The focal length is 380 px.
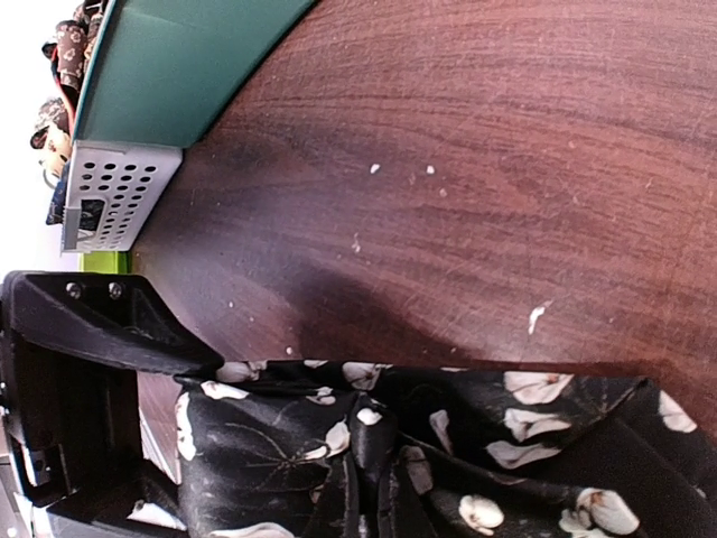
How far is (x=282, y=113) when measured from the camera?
6.19 inches

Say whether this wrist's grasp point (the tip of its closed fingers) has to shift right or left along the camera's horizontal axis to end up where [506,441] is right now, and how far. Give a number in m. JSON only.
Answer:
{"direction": "right", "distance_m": 0.032}

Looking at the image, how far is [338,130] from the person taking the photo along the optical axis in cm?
13.1

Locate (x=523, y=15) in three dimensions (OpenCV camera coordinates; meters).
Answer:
(0.043, -0.068, 0.081)

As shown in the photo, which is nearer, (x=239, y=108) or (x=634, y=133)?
(x=634, y=133)

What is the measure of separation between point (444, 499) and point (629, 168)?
0.086 m

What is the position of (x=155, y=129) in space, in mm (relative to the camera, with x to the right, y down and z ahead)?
(-123, -81, 190)

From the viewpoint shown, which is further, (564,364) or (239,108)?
(239,108)

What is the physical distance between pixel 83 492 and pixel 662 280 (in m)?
0.210

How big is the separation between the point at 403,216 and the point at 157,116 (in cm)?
16.0

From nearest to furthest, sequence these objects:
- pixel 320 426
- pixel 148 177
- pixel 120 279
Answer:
1. pixel 320 426
2. pixel 120 279
3. pixel 148 177

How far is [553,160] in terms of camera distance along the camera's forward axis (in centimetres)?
7.9

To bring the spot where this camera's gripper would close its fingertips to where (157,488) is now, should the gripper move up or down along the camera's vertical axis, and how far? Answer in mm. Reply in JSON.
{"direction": "down", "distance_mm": 45}

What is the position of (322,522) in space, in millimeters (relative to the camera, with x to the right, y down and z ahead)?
(-8, 48, 61)

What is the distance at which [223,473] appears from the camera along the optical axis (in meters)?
0.082

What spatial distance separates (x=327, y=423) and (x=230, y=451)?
1.05 inches

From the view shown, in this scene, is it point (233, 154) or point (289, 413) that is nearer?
point (289, 413)

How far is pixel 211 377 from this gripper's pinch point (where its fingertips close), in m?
0.053

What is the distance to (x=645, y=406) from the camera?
0.060 meters

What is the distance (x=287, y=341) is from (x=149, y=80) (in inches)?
5.60

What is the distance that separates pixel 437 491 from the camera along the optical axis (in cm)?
8.0

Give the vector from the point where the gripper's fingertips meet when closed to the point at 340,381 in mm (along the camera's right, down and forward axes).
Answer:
(-9, -21, 15)

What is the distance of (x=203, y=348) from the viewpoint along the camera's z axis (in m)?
0.113

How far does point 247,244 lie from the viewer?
6.83 inches

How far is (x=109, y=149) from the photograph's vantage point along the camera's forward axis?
0.202 m

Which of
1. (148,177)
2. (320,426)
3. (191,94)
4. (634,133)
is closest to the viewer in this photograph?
(634,133)

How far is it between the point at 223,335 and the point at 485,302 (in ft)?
0.485
